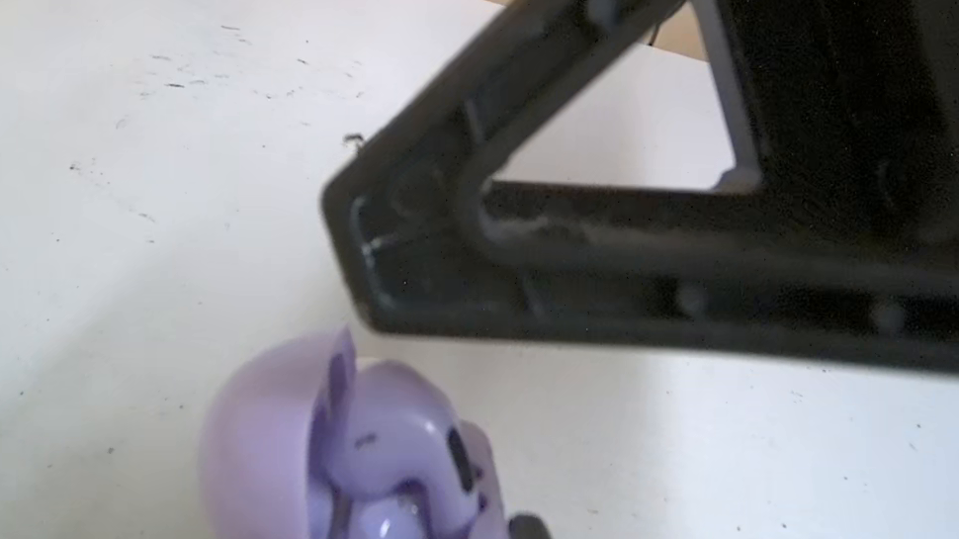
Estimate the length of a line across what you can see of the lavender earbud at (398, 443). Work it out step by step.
Physical size ≈ 2.0 cm
Endpoints: (338, 407), (478, 490)
Size in pixels = √((478 - 338)² + (490 - 407)²) = 163 px
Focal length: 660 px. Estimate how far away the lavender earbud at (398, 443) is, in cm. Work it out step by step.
Depth = focal length × physical size / size in pixels = 660 × 2.0 / 163 = 8.1 cm
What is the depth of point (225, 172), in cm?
33.9
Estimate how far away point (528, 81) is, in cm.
6.2
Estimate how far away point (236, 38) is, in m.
0.47
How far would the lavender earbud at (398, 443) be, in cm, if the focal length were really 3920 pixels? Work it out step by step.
Depth = focal length × physical size / size in pixels = 3920 × 2.0 / 163 = 48.1 cm
